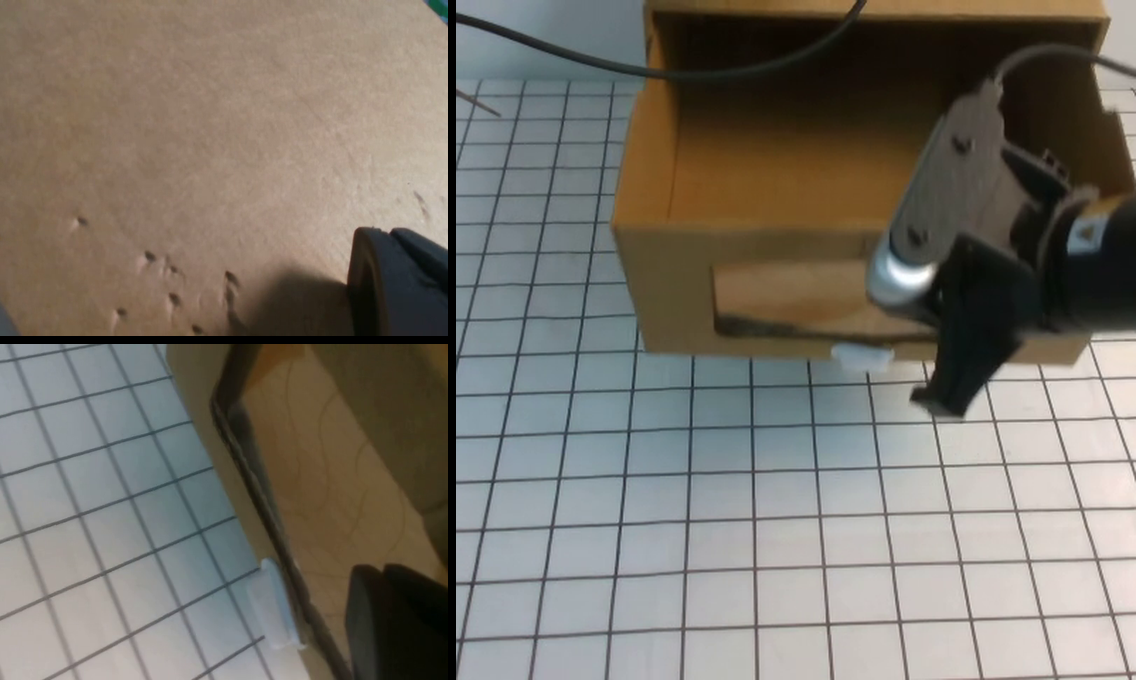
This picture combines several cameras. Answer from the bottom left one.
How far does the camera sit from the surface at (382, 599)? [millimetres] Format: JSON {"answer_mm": 87}
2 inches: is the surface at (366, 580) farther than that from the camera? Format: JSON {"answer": true}
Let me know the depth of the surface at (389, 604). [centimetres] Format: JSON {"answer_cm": 8.5}
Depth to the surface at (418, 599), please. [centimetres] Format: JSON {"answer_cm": 9.0}
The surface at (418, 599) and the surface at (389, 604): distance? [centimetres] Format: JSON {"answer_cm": 1.0}
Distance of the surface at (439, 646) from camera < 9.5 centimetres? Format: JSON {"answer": true}
